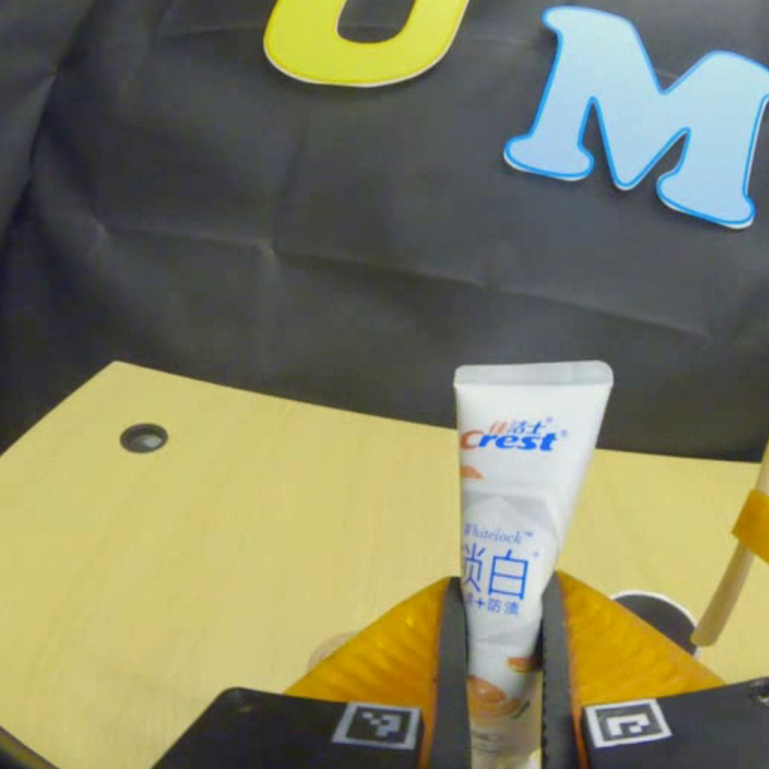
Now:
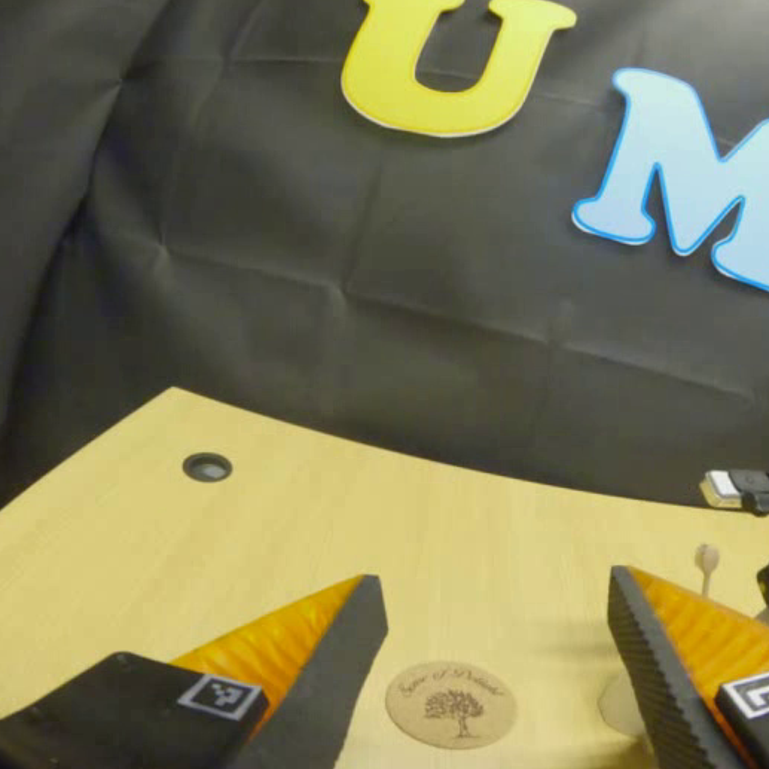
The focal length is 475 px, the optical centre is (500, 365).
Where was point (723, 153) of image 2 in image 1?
[665, 86]
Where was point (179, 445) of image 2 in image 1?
[119, 418]
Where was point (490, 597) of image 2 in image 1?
[423, 554]
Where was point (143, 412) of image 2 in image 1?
[86, 389]
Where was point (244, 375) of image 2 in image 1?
[188, 344]
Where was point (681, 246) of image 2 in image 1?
[623, 180]
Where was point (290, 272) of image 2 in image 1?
[223, 236]
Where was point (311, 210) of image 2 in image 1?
[238, 172]
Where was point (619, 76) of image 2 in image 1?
[550, 14]
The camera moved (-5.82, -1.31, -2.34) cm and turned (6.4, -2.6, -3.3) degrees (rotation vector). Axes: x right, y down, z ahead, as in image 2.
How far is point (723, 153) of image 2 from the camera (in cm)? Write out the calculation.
Same point in image 1: (665, 86)
Lens distortion: too large to triangulate
Depth ~ 67.0 cm
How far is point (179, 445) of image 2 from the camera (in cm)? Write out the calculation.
Same point in image 1: (119, 418)
Lens distortion: too large to triangulate
Depth ~ 49.1 cm
